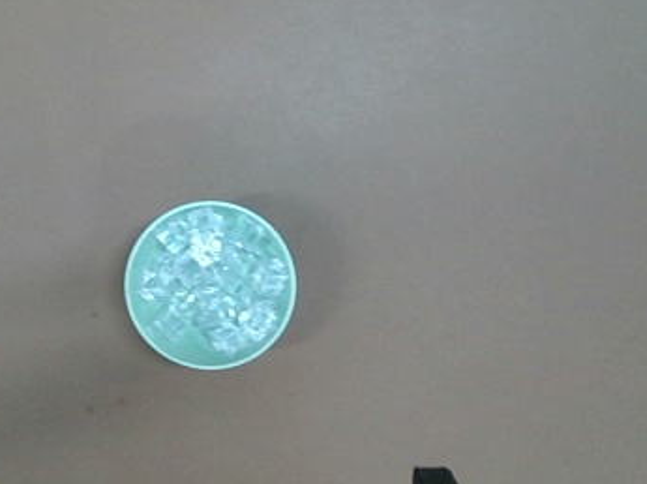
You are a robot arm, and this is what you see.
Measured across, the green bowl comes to 135 millimetres.
